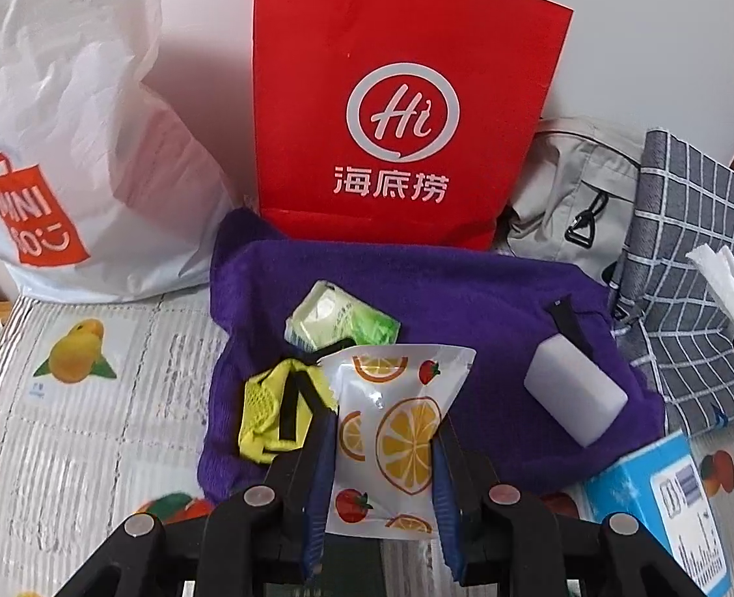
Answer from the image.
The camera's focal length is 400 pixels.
Give the depth of the fruit-print snack pouch at (394, 439) relative to the camera. (Unit: centimeters) Use a full sentence.
Answer: The fruit-print snack pouch at (394, 439) is at a depth of 10.6 cm.
Of the two, the red paper bag at (399, 107) and the purple towel at (451, 322), which one is farther back? Use a full sentence.
Answer: As for the red paper bag at (399, 107) and the purple towel at (451, 322), the farther away is the purple towel.
Which is nearer to the camera, would you say: the fruit-patterned counter at (74, 420) or point (235, 226)? Use a full sentence.
Answer: Of the fruit-patterned counter at (74, 420) and point (235, 226), the lower depth value goes to the fruit-patterned counter at (74, 420).
Is point (224, 215) or point (394, 38) the nearer one? Use a full sentence.
Answer: Out of point (224, 215) and point (394, 38), closest to the camera is point (394, 38).
camera to point (485, 105) distance pls
(Unit: centimeters) Use a full sentence.
Answer: Relative to the camera, point (485, 105) sits at a depth of 27.4 cm.
